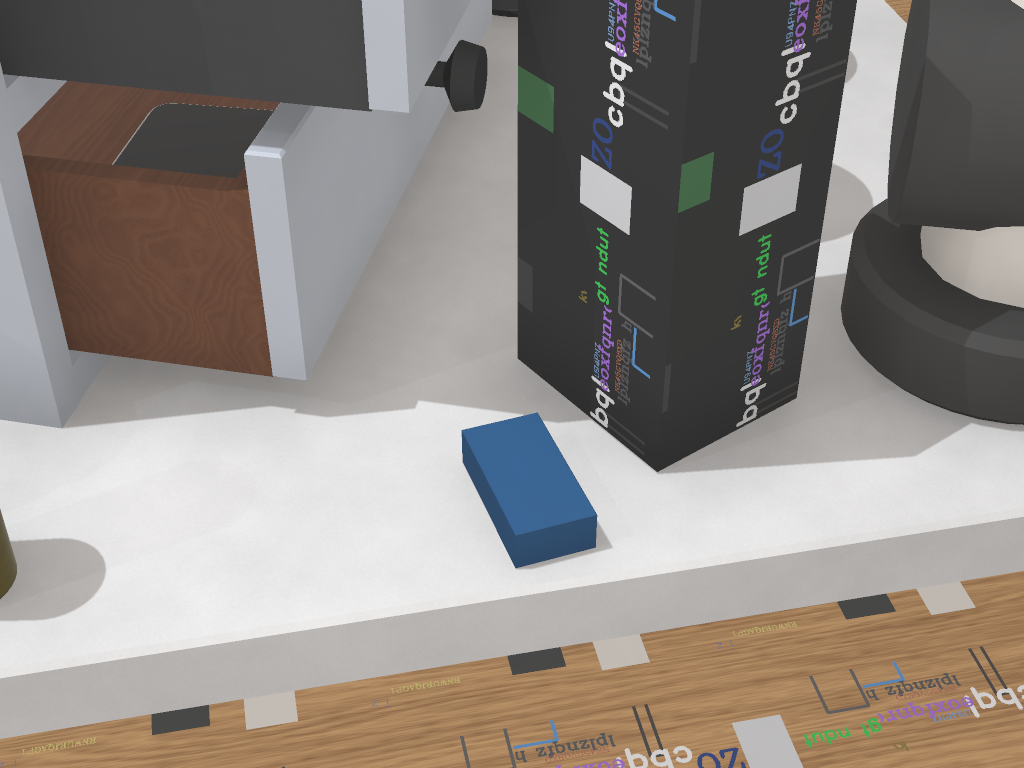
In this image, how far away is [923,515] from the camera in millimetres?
472

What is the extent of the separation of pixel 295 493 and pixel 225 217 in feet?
0.300

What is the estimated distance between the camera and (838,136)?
0.663 m

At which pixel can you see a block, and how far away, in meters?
(528,490), 0.460 meters

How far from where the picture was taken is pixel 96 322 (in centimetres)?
50.6

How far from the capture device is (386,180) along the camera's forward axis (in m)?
0.567

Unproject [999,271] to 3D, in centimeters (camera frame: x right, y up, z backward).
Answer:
(16.3, 3.8, -49.6)

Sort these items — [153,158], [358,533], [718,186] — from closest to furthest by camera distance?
[718,186] → [358,533] → [153,158]

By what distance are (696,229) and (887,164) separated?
0.794 ft

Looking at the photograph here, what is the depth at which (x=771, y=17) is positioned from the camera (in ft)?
1.332

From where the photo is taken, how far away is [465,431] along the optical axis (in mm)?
482

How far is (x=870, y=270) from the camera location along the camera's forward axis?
0.520 metres

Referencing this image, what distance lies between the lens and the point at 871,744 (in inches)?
46.30

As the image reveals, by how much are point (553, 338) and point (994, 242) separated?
0.492ft

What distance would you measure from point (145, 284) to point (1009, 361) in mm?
287

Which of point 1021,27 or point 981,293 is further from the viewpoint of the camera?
point 981,293

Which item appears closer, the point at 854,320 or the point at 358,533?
the point at 358,533

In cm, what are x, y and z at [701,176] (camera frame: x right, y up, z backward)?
(5.4, 5.9, -42.3)
